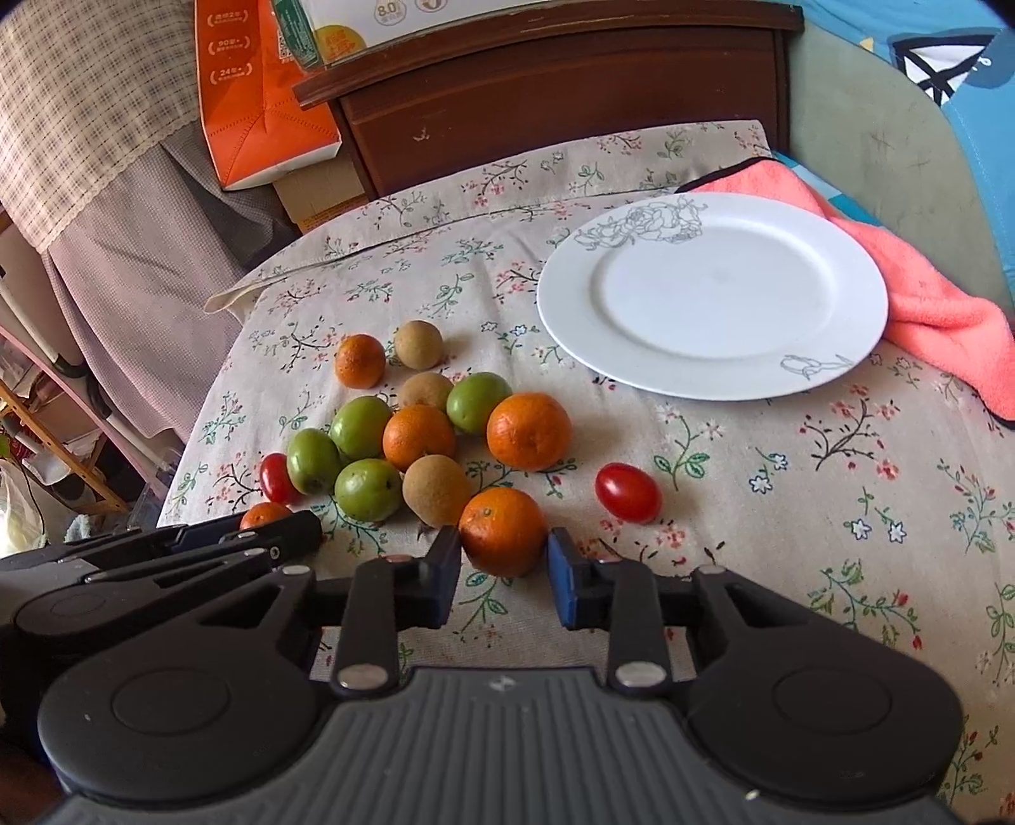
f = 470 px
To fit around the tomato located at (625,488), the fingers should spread 1.0 in.
